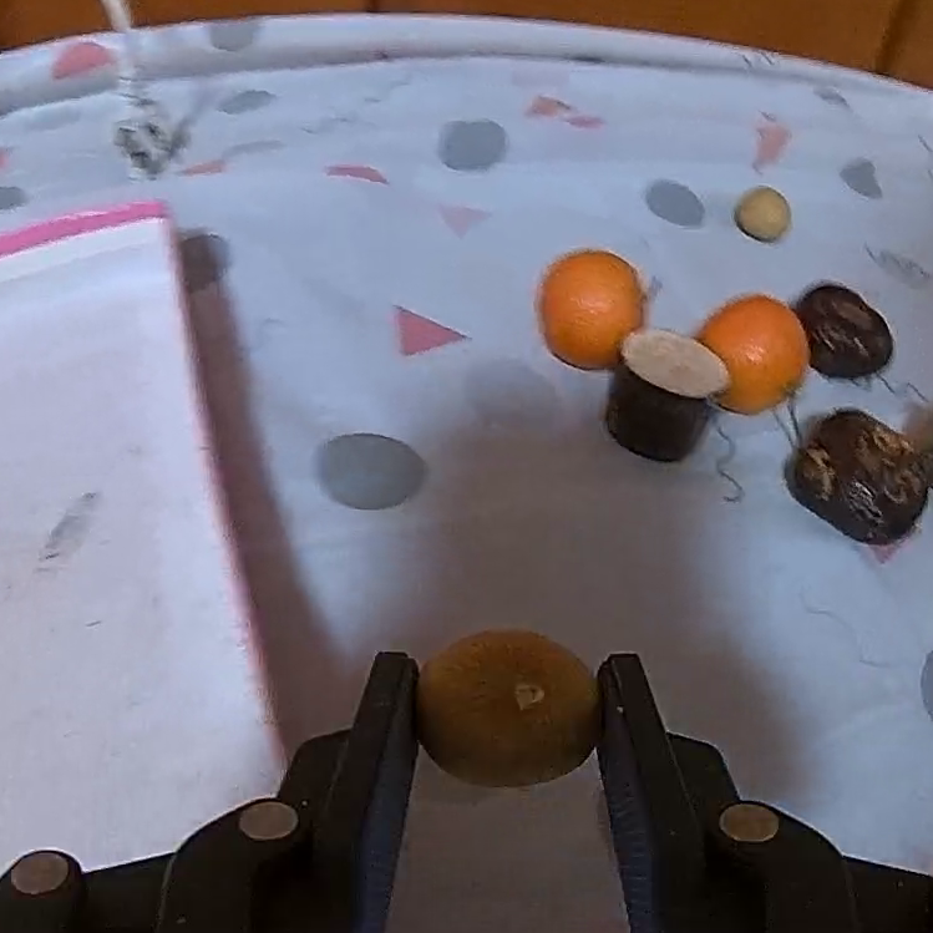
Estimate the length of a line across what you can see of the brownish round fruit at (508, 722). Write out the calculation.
Actual size ≈ 2.4 cm
Edge pixels: (508, 630), (508, 786)
Apparent size = 786 − 630 = 156 px
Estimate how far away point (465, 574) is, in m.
0.197
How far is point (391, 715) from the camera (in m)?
0.098
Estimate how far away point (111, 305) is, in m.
0.240
